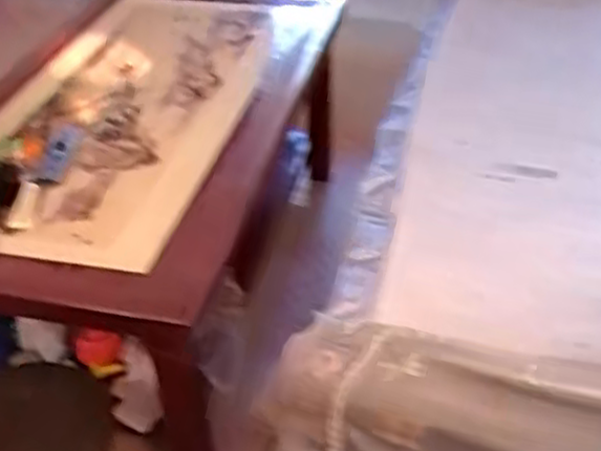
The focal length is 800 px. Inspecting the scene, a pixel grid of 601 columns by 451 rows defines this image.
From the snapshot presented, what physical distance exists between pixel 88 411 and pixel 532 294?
0.774 m

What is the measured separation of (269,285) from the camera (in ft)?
7.319

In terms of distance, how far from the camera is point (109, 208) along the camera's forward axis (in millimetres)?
1315

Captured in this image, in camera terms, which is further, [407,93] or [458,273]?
[407,93]

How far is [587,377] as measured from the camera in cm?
90.5

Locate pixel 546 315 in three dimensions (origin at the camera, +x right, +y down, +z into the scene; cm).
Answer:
(40.5, 14.8, 132.6)

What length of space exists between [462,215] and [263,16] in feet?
2.428

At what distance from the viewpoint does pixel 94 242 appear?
1.234 m

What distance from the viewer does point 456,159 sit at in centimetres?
176.8

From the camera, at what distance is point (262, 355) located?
1578 mm

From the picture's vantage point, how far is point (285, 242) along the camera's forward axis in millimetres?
2223

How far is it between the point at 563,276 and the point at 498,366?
516mm

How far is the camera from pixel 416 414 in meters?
0.918

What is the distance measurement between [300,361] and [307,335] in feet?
0.236

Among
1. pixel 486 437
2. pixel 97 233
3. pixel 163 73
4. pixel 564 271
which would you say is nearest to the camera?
pixel 486 437

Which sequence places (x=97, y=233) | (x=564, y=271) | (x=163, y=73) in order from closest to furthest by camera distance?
(x=97, y=233)
(x=564, y=271)
(x=163, y=73)

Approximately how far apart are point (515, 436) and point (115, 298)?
584mm

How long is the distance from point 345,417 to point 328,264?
1.208 m

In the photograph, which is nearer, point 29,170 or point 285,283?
point 29,170

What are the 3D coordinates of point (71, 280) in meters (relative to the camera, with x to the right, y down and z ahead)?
(-0.340, 0.082, 1.169)

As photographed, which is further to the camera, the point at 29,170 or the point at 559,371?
the point at 29,170

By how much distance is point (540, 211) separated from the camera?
1.551 m

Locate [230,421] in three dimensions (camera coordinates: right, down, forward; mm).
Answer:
(-131, 363, 1472)
